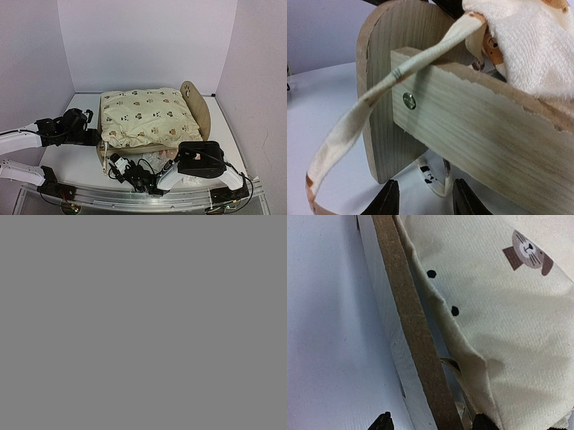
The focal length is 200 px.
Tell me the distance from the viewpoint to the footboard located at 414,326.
About 94 millimetres.
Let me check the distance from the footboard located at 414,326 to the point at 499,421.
About 61 millimetres.
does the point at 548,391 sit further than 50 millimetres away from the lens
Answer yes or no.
Yes.
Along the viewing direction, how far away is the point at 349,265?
About 247 millimetres.
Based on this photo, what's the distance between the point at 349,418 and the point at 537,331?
About 215 millimetres.
